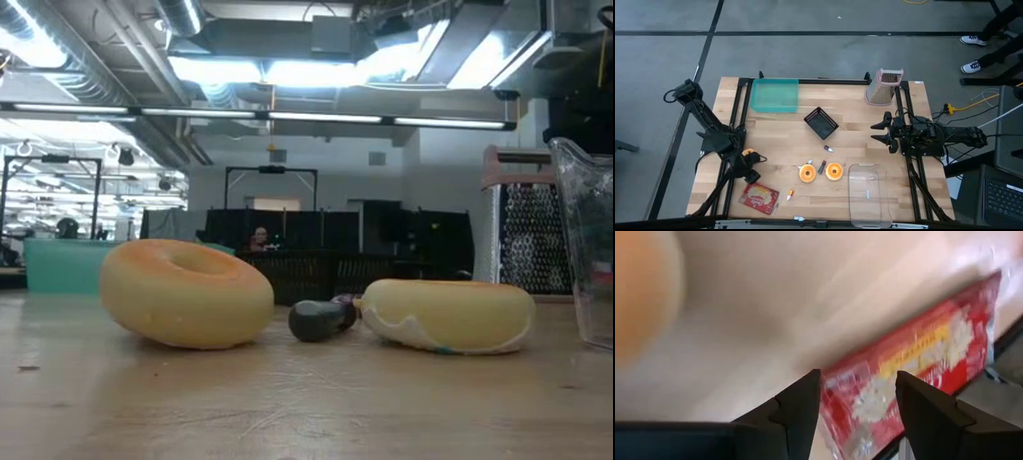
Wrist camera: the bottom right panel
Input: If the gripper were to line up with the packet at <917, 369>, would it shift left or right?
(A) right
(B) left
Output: (A) right
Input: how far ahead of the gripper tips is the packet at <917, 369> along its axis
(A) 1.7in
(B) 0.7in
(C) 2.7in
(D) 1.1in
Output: (C) 2.7in
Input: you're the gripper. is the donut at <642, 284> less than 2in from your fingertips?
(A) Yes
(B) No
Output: (B) No
